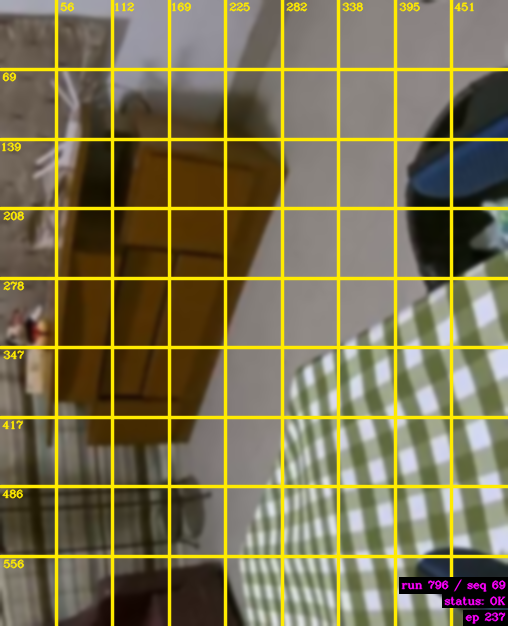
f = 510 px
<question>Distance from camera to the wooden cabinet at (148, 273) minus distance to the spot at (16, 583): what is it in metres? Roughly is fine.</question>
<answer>Roughly -0.3 m.</answer>
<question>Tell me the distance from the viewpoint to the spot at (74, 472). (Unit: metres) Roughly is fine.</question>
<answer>Roughly 2.1 m.</answer>
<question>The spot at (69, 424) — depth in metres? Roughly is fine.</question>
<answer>Roughly 2.2 m.</answer>
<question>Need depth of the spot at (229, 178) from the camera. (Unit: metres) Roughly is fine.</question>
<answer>Roughly 1.5 m.</answer>
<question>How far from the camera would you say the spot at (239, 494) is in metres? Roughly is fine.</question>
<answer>Roughly 1.7 m.</answer>
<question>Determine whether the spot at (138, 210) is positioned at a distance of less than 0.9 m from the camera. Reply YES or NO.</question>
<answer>NO.</answer>
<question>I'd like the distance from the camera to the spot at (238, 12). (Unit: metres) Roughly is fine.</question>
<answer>Roughly 1.7 m.</answer>
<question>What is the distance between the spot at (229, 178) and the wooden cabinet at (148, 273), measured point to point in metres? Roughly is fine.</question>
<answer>Roughly 0.4 m.</answer>
